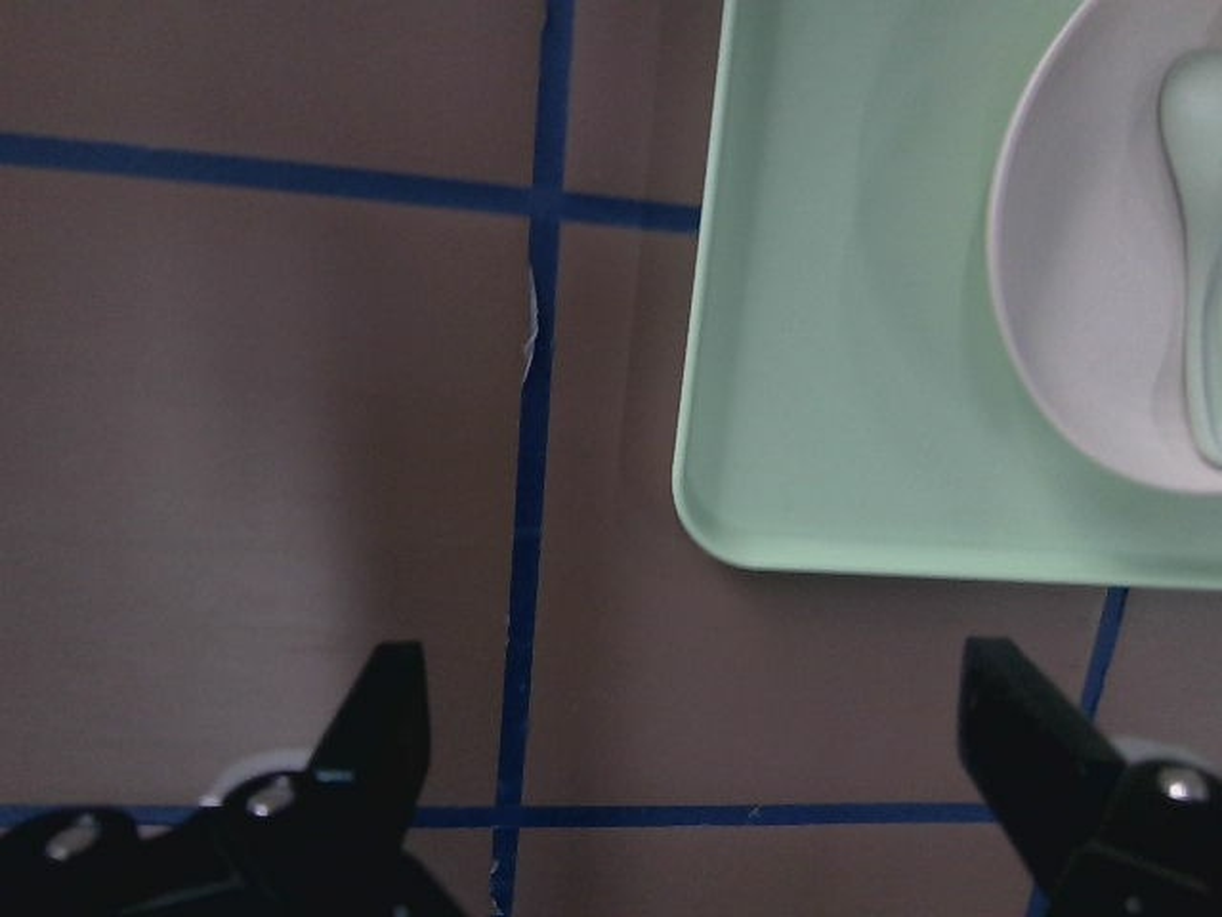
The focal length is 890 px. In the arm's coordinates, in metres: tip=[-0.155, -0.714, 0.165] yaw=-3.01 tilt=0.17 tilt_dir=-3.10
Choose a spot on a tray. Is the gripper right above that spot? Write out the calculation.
Tray: at (863, 434)
Where the gripper would land: (592, 469)
Offset right in the picture ≈ 0.098 m
Offset up in the picture ≈ 0.007 m
Picture right, in the arm's axes = (cos(yaw), sin(yaw)) = (cos(-3.01), sin(-3.01)) = (-0.991, -0.131)
Picture up, in the arm's axes = (-sin(yaw), cos(yaw)) = (0.131, -0.991)
Move = offset right · picture right + offset up · picture up = 0.098 · (-0.991, -0.131) + 0.007 · (0.131, -0.991) = (-0.096, -0.020) m
New position = tip + move = (-0.155, -0.714) + (-0.096, -0.020) = (-0.251, -0.734) m
Length of the move = √((-0.096)² + (-0.020)²) = 0.098 m
Lined up (within 0.02 m)? 0.098 ≥ 0.02, so no
